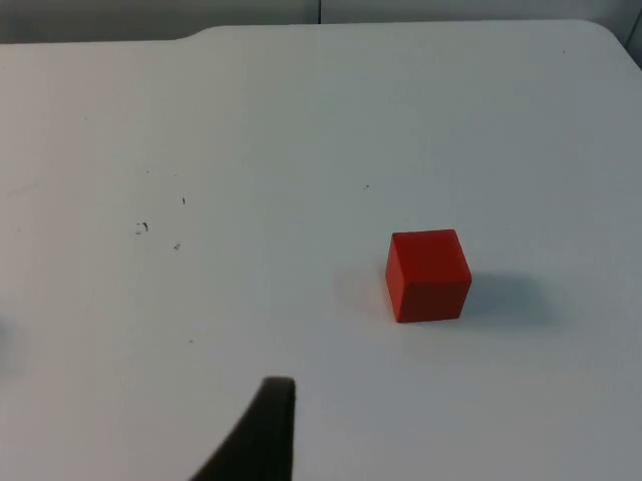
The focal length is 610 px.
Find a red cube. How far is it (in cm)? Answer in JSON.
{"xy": [429, 273], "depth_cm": 43.9}
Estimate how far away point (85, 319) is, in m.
0.47
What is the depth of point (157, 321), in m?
0.47
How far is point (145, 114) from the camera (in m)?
0.63
